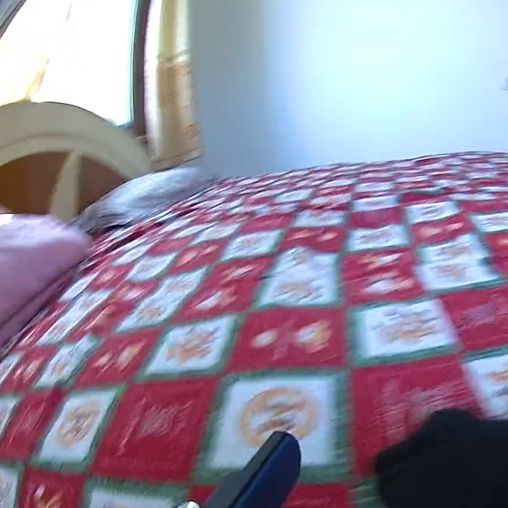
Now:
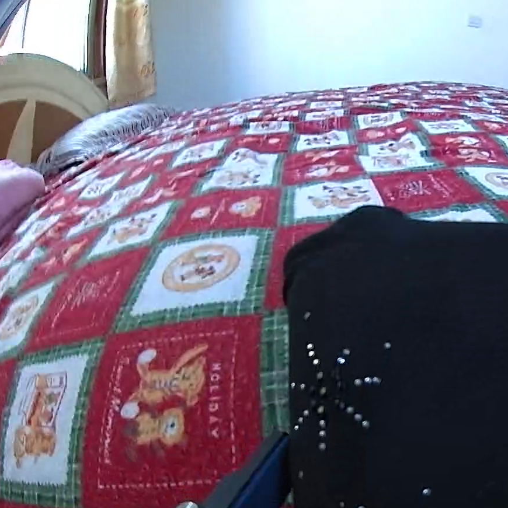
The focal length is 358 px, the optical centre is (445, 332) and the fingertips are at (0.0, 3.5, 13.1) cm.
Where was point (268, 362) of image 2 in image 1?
out of view
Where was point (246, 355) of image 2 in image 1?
out of view
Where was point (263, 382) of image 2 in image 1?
out of view
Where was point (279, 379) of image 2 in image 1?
out of view
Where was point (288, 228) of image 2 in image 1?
[361, 369]
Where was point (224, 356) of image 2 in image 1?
out of view
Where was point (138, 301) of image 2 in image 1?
[217, 451]
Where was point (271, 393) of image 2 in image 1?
out of view
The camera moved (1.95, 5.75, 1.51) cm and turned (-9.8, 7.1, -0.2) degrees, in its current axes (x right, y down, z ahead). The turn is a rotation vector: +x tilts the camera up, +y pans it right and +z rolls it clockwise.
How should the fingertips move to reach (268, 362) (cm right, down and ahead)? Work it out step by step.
In image 1: out of view, so can't triangulate
Depth by eye ≈ 13.8 cm
Right of the camera ≈ -7.5 cm
Down from the camera ≈ 1.3 cm
Offset = (right, down, depth) - fingertips = (-7.5, 1.3, 13.8) - (0.0, 3.5, 13.1) = (-7.5, -2.2, 0.7) cm
Between the fingers? no
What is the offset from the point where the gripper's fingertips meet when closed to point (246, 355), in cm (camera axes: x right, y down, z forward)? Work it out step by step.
In image 1: out of view, so can't triangulate
Depth by eye ≈ 13.8 cm
Right of the camera ≈ -8.6 cm
Down from the camera ≈ 1.0 cm
Offset = (right, down, depth) - fingertips = (-8.6, 1.0, 13.8) - (0.0, 3.5, 13.1) = (-8.6, -2.5, 0.7) cm
Between the fingers? no
